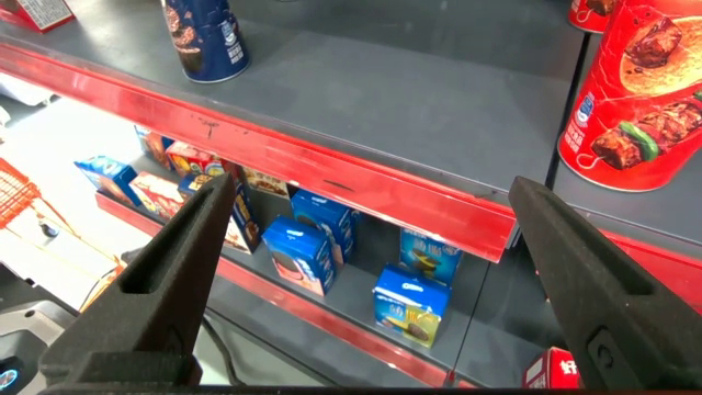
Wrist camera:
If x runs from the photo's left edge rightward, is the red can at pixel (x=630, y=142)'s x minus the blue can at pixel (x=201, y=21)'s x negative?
No

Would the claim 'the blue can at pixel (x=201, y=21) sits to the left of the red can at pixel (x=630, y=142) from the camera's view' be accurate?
Yes

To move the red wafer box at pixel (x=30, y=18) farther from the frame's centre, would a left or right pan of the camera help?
Right

